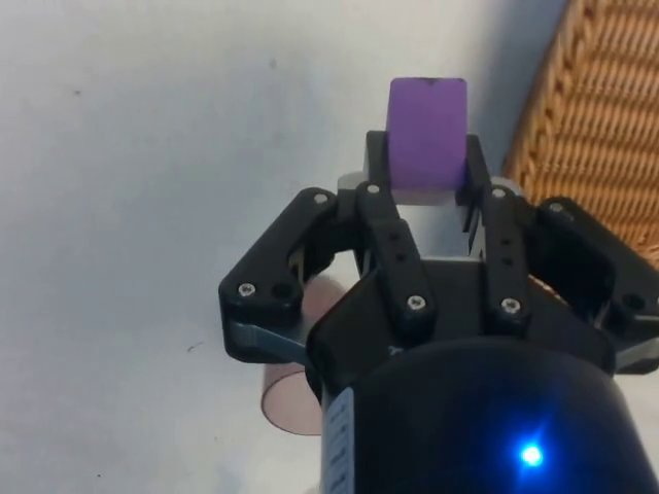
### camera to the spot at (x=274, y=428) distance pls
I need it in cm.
58.3 cm

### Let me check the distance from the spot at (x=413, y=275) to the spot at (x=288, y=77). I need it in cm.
24.9 cm

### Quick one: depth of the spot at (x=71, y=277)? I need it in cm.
45.5 cm

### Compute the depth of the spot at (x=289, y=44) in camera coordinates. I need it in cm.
35.2 cm

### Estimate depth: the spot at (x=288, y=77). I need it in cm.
36.5 cm

